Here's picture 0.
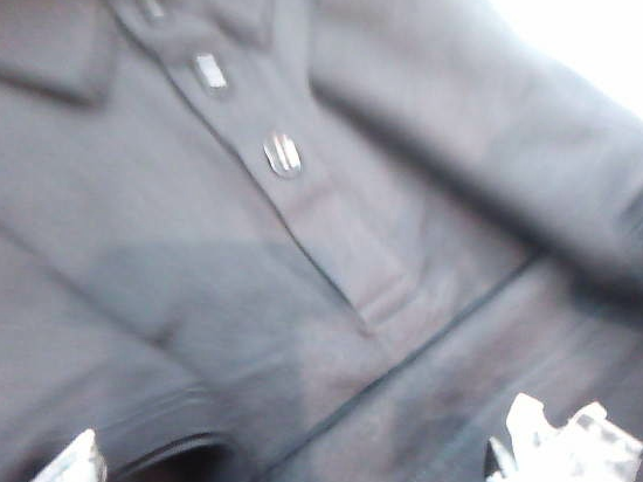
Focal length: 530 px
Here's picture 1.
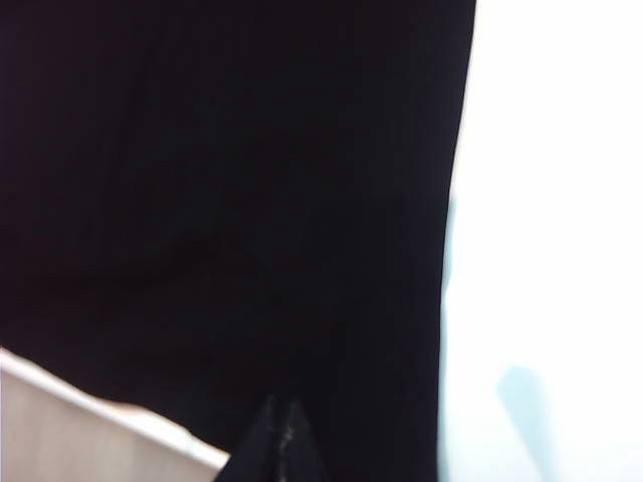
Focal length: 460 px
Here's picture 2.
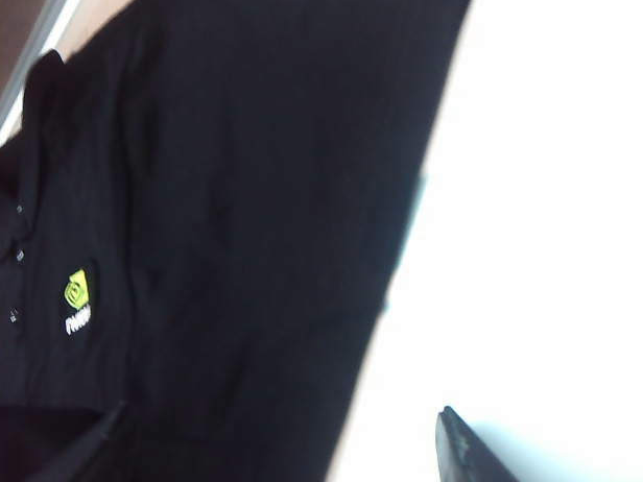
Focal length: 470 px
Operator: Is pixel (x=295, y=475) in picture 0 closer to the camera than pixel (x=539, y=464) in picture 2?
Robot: no
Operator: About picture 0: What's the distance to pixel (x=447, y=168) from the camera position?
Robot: 217 mm
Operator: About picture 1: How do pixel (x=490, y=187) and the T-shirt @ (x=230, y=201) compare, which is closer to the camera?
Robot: pixel (x=490, y=187)
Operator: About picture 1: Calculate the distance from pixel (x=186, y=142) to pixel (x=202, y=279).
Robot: 75 mm
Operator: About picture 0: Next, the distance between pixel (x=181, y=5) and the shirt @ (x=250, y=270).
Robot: 114 mm
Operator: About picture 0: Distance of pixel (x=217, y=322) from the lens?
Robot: 169 mm
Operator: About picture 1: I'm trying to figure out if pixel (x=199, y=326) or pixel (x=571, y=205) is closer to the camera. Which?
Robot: pixel (x=571, y=205)
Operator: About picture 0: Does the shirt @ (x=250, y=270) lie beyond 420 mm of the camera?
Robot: no
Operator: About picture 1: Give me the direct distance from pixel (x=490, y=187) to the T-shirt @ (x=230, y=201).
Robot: 120 mm
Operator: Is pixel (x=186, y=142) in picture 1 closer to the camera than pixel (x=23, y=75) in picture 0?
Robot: no
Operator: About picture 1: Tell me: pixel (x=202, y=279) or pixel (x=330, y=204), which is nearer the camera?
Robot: pixel (x=330, y=204)
